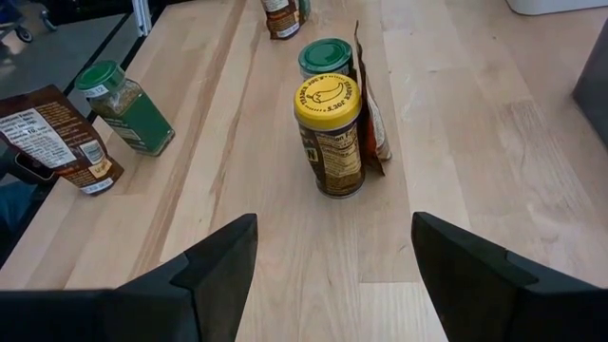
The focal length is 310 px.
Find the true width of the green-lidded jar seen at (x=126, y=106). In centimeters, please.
5.2 centimeters.

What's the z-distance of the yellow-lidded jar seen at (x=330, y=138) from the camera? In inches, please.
8.8 inches.

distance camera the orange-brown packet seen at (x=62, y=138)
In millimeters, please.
310 millimeters.

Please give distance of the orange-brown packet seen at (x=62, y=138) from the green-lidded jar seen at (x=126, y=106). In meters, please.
0.070 meters.

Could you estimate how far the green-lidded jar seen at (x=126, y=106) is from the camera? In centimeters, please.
31.9 centimeters.

